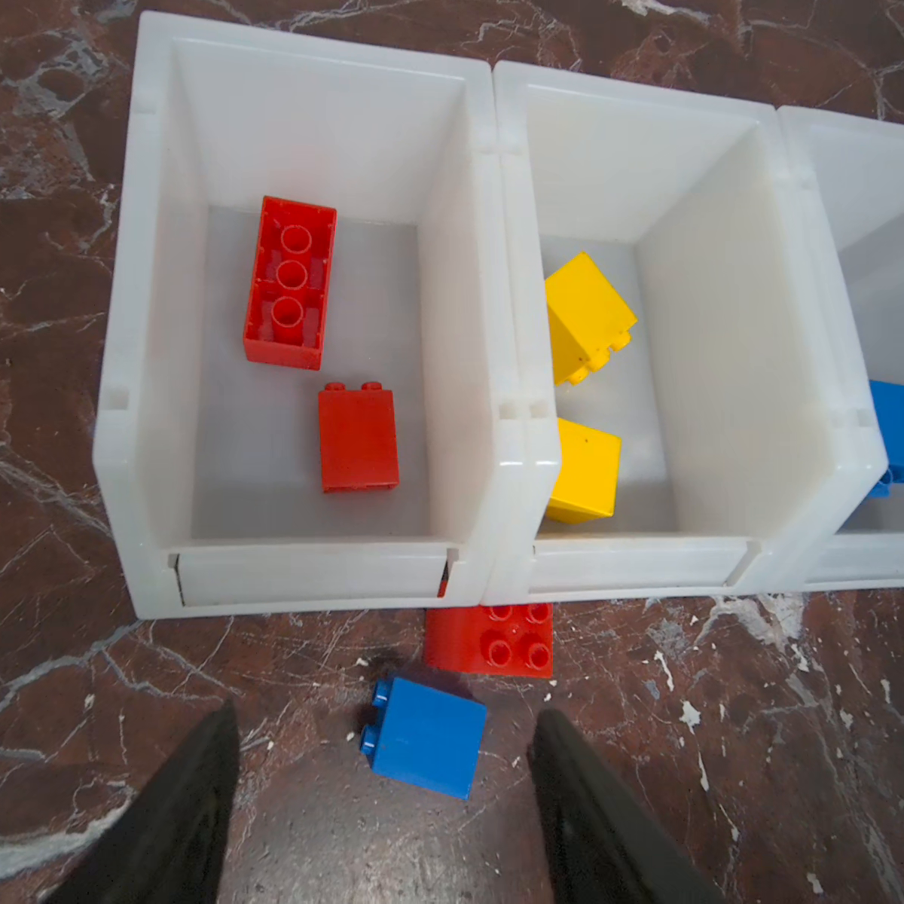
point-to-point distance the containers seen at (314, 575)–the blue brick seen at (427, 739): 7.6cm.
the containers width (real): 11.9cm.
the blue brick span across: 4.1cm.
sensor-to-containers distance: 17.4cm.
